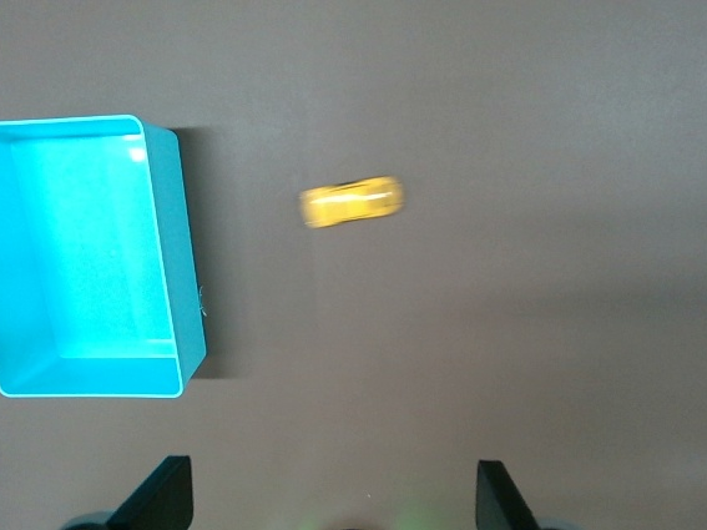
quick one: in the image, would the car go down or up to get to the empty bin located at (186, 287)?
Answer:
down
Reply with right or left: which side of the car is the empty bin located at (186, 287) on in the image?
Answer:
left
is the car more than 2.7 cm across
Return a boolean.
Answer:
True
